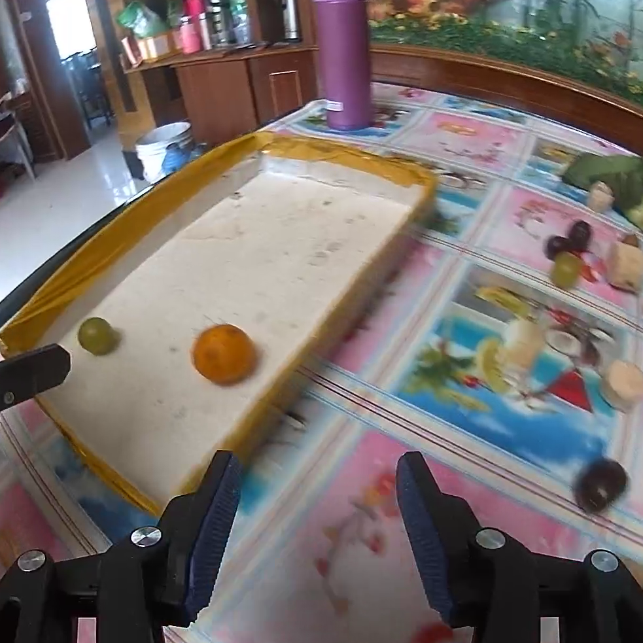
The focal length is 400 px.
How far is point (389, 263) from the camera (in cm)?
24.2
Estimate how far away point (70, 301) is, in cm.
25.0
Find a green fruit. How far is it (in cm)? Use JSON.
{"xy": [96, 337], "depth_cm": 23.0}
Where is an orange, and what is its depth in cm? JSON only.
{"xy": [224, 352], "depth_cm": 20.1}
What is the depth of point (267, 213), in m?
0.32
